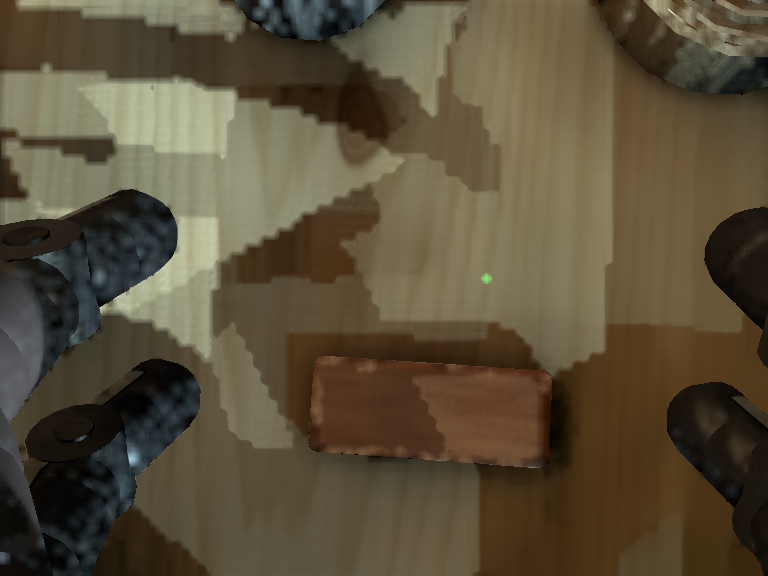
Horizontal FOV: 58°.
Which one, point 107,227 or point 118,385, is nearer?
point 107,227

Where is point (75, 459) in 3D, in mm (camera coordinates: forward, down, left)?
(117, 29, 51)

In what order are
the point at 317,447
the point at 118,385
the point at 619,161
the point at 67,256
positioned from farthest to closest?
the point at 619,161 > the point at 317,447 > the point at 118,385 > the point at 67,256

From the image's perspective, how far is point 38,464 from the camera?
116 mm

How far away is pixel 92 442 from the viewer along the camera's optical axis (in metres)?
0.120

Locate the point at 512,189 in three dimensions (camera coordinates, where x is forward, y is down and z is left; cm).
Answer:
(22.4, -3.2, -4.1)

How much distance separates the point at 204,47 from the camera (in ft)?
0.771

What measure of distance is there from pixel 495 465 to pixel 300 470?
60 mm

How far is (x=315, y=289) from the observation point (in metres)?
0.223

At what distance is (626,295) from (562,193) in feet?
0.124

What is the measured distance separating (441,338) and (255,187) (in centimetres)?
7.8

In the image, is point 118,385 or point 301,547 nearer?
point 118,385

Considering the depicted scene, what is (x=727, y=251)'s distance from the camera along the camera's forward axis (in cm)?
11.6

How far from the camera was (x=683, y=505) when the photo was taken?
210 millimetres

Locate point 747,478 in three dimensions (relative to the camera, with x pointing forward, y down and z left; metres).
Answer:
(0.120, 0.033, -0.062)

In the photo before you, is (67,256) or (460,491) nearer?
(67,256)

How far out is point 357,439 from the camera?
0.201m

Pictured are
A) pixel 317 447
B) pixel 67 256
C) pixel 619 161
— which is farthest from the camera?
pixel 619 161

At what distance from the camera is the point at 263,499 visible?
21.7 cm

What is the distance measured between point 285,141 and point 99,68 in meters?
0.069

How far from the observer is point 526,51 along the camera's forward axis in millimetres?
229

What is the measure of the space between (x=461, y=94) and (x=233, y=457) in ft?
0.450

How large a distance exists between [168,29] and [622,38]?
15.0cm
